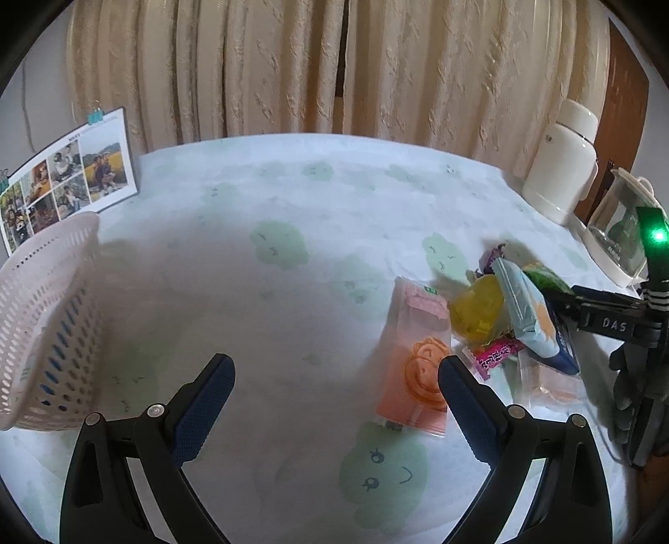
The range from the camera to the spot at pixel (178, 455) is 2.1 in.
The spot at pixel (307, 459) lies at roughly 4.2 in from the camera.
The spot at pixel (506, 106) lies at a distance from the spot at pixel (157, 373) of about 45.9 in.
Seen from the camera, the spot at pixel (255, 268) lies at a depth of 7.6 in.
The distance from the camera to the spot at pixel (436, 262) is 8.6 in.
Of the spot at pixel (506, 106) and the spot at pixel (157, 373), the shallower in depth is the spot at pixel (157, 373).
